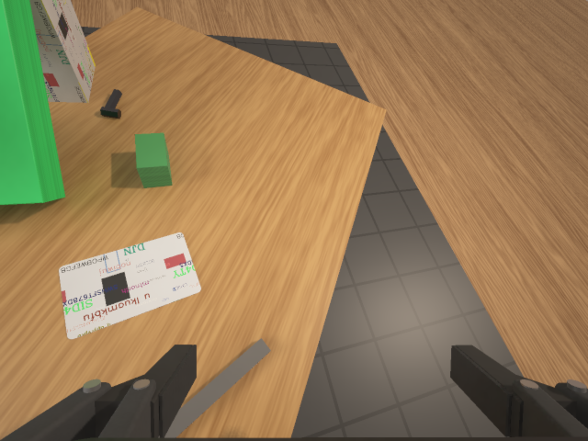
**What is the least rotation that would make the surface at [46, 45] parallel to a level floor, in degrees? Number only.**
90

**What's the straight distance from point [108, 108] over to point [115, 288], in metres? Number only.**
0.182

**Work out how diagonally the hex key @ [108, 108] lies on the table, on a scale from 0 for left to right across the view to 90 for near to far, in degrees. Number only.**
89

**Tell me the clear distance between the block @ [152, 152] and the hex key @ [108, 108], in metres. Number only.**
0.052

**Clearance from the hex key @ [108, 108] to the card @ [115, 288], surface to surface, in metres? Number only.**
0.141

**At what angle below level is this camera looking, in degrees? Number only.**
57

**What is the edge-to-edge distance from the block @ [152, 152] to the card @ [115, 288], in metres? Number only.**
0.049

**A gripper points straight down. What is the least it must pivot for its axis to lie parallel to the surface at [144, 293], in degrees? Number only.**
90

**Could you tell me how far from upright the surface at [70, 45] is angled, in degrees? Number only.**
0

